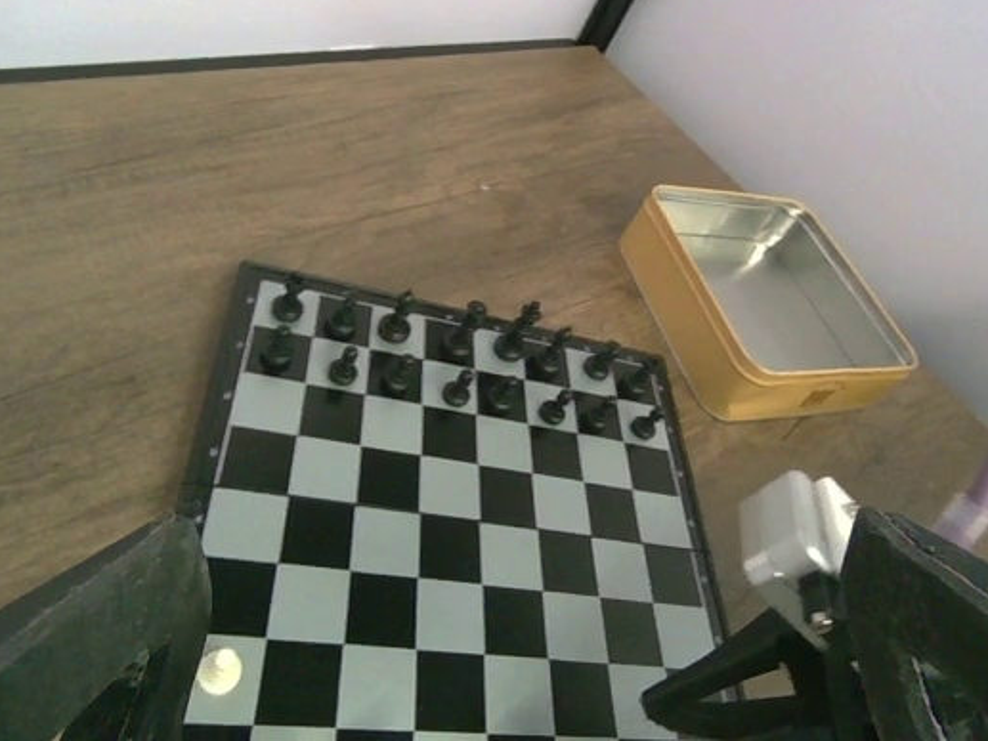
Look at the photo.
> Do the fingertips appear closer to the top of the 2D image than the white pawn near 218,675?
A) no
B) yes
B)
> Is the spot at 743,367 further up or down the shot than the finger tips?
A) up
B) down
A)
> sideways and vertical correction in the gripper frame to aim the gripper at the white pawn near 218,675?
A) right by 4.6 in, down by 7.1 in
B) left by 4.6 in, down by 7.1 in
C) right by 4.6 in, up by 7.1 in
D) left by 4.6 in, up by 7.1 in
B)
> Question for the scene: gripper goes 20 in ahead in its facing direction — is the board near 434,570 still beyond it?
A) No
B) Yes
A)
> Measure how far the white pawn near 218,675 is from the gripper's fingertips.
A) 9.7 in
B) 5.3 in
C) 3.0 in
A)
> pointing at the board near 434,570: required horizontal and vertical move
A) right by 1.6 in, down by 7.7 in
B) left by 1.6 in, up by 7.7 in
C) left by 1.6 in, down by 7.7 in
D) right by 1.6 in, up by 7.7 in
C)
